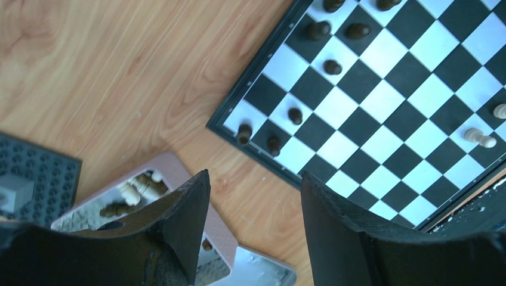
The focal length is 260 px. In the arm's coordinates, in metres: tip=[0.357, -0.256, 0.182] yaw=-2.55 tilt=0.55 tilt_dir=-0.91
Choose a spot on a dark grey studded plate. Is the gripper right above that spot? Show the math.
Dark grey studded plate: at (30, 161)
Spot straight below the gripper: (260, 117)
Error right in the image ≈ -0.289 m
Error up in the image ≈ -0.065 m
Image right, in the arm's axes = (cos(yaw), sin(yaw)) = (cos(-2.55), sin(-2.55)) = (-0.830, -0.558)
Image up, in the arm's axes = (-sin(yaw), cos(yaw)) = (0.558, -0.830)
Move = error right × image right + error up × image up = -0.289 × (-0.830, -0.558) + (-0.065) × (0.558, -0.830) = (0.204, 0.215) m
New position = tip + move = (0.357, -0.256) + (0.204, 0.215) = (0.561, -0.041) m
Distance to move = √(0.204² + 0.215²) = 0.296 m
Lined up (within 0.02 m)? 0.296 ≥ 0.02, so no
